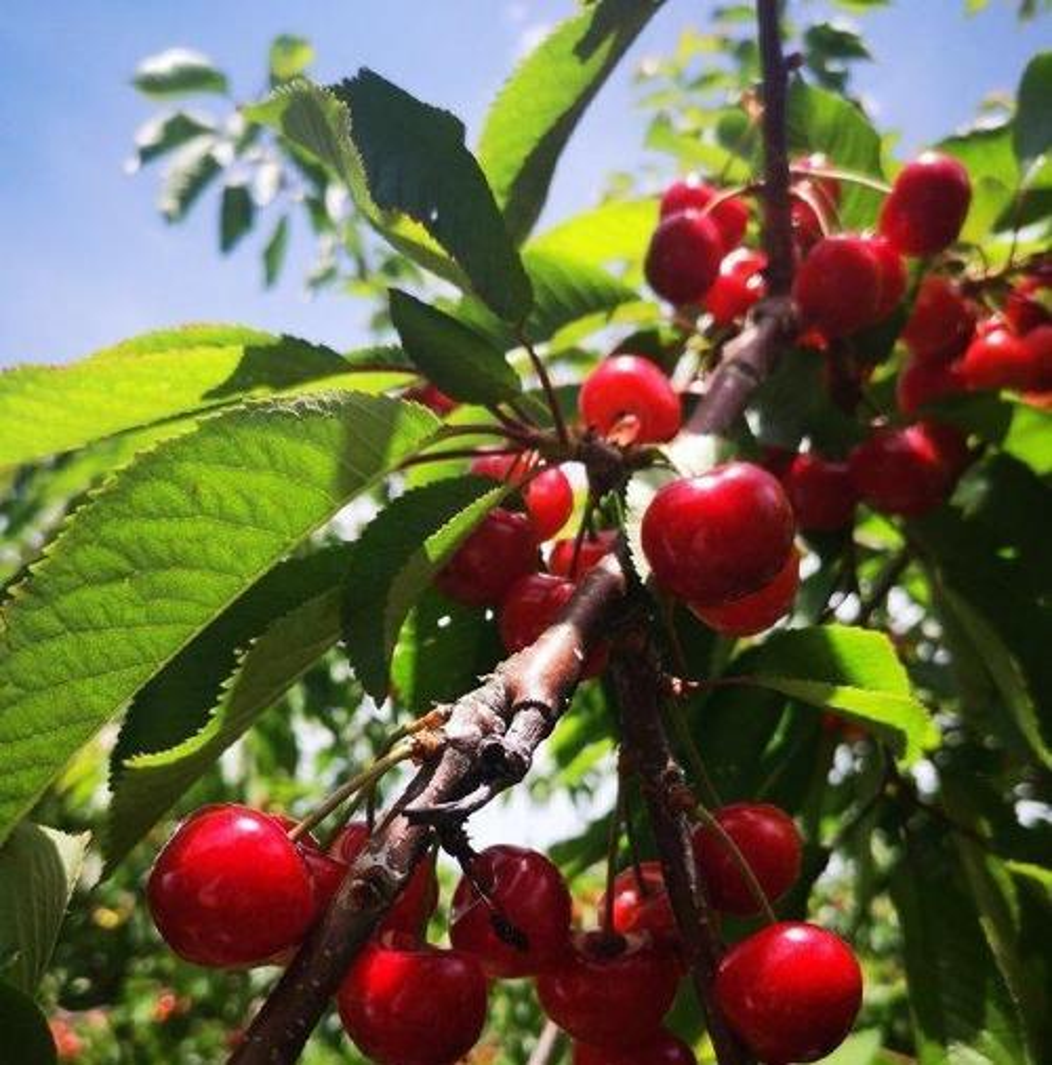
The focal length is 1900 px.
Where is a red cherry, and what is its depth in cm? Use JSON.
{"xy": [230, 889], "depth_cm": 24.7}
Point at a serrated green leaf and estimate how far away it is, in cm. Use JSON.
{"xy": [405, 567], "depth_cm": 29.9}
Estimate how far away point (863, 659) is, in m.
0.32
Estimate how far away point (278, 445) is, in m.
0.28
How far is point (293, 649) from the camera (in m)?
0.29
